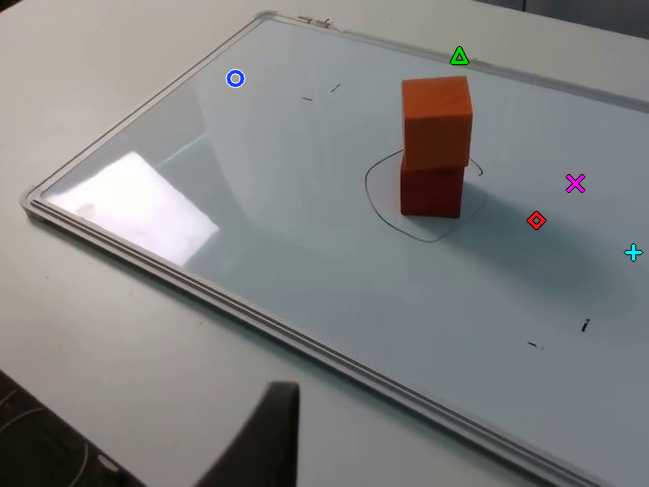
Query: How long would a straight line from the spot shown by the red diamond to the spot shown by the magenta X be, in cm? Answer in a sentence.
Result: A string stretched from the spot shown by the red diamond to the spot shown by the magenta X would measure 5.8 cm.
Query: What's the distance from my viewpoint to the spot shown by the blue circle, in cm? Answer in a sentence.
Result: Measured from the camera, the spot shown by the blue circle is 69.9 cm away.
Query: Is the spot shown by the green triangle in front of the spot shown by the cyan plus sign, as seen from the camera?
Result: Nope.
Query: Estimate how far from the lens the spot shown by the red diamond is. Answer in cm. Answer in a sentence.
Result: The distance between the lens and the spot shown by the red diamond is 51.1 cm.
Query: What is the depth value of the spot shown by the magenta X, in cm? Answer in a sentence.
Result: The depth of the spot shown by the magenta X is 53.5 cm.
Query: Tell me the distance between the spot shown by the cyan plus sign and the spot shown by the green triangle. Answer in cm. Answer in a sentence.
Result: distance from the spot shown by the cyan plus sign to the spot shown by the green triangle is roughly 32.3 cm
